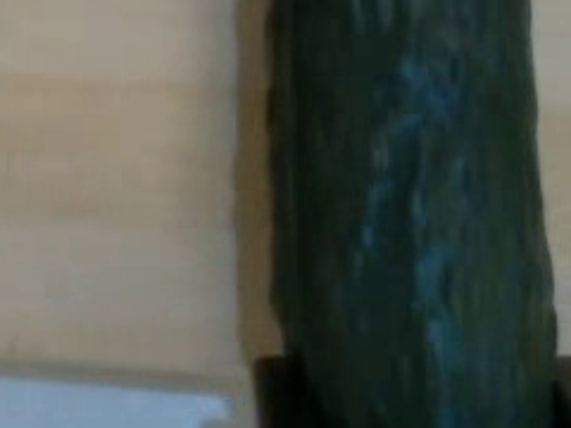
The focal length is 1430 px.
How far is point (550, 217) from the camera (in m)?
0.229
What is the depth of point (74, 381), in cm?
23.5
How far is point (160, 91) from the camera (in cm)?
24.0
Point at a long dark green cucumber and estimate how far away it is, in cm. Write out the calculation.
Position in the image: (410, 286)
Edges: (272, 148), (533, 132)
Apparent size = sqrt((533 - 272)**2 + (148 - 132)**2) = 261 px
True size ~ 3.2 cm
Distance = focal length * true size / apparent size = 1430 * 3.2 / 261 = 17.5 cm
